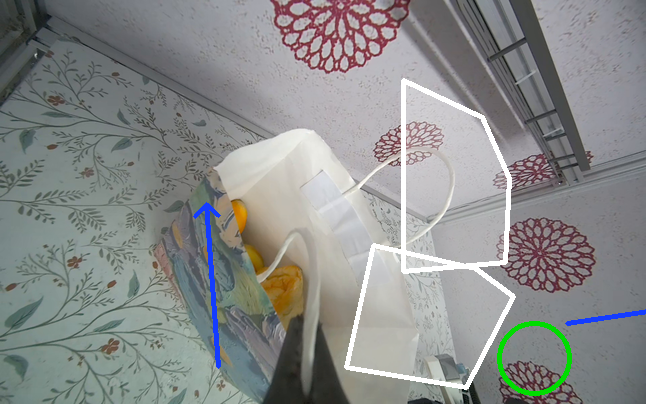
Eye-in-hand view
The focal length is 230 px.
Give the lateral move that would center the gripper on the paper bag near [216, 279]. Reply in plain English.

From here, 7 centimetres to the left.

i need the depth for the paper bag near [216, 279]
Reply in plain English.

The camera is 19 centimetres from the paper bag near [216, 279].

